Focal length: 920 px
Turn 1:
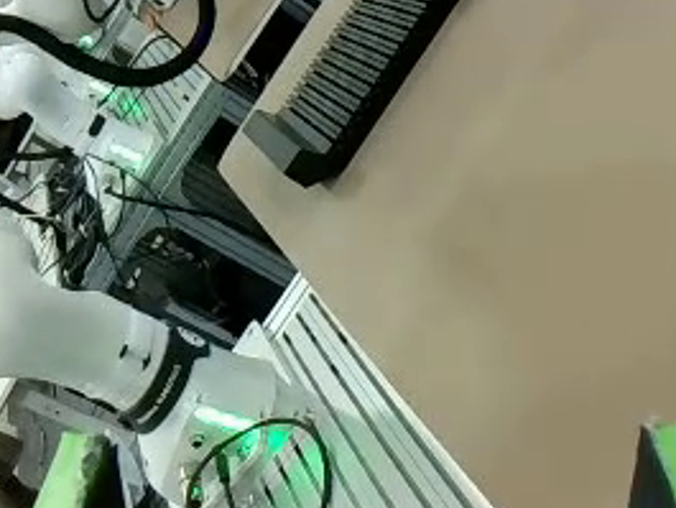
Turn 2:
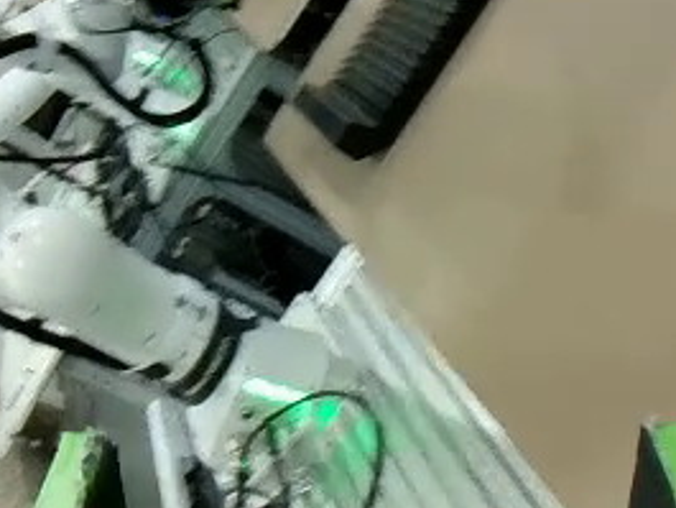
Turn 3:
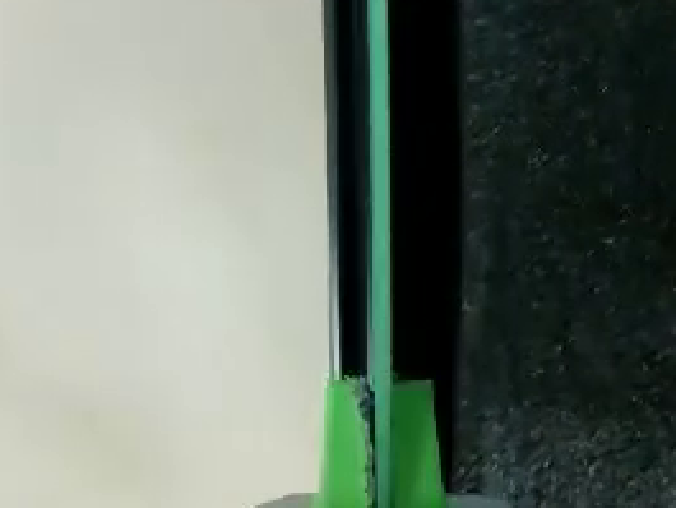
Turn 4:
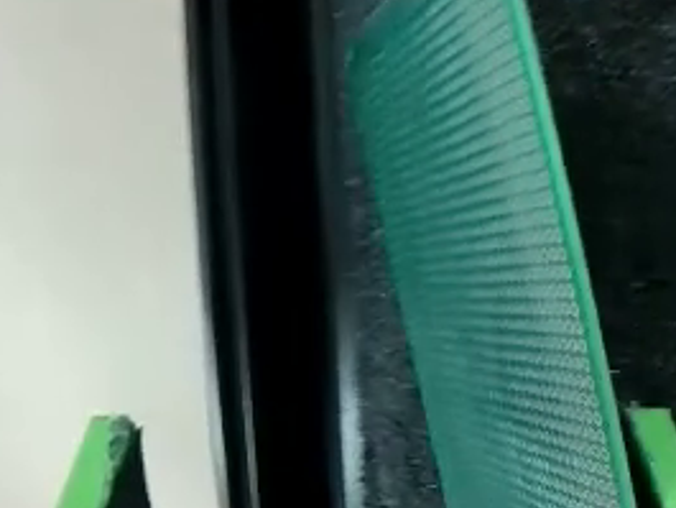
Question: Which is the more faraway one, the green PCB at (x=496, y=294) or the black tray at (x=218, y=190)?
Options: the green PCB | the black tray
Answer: the black tray

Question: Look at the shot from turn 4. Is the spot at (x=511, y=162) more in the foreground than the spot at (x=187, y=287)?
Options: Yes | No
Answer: Yes

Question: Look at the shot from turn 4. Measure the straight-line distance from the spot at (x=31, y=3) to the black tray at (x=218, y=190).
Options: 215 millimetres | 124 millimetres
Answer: 124 millimetres

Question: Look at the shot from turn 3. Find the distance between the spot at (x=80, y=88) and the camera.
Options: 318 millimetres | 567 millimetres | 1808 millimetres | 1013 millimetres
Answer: 318 millimetres

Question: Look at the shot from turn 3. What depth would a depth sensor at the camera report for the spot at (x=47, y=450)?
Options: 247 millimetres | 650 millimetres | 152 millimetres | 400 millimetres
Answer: 400 millimetres

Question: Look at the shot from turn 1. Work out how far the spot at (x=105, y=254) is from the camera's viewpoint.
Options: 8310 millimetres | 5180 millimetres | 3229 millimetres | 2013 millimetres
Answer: 2013 millimetres

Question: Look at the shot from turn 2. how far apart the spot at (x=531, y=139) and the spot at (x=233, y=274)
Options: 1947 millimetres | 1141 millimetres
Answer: 1947 millimetres

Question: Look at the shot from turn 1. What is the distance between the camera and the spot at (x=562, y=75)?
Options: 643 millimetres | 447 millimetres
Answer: 643 millimetres

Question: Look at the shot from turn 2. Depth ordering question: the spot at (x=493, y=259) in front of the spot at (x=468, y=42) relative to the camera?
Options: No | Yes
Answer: Yes

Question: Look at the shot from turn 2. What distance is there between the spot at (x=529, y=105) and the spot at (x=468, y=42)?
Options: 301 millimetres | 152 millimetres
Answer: 152 millimetres

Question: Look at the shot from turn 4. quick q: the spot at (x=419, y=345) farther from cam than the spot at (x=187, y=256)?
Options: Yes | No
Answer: No

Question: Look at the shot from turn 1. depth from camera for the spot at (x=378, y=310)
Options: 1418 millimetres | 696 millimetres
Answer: 696 millimetres

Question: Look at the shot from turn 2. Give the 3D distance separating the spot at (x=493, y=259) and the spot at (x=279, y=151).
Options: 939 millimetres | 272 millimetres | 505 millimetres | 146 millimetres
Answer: 505 millimetres

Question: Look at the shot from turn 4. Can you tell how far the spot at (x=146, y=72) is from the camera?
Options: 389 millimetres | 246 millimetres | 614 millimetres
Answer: 246 millimetres

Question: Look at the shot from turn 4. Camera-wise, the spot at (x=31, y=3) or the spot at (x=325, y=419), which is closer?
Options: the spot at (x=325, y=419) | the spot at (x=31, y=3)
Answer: the spot at (x=325, y=419)

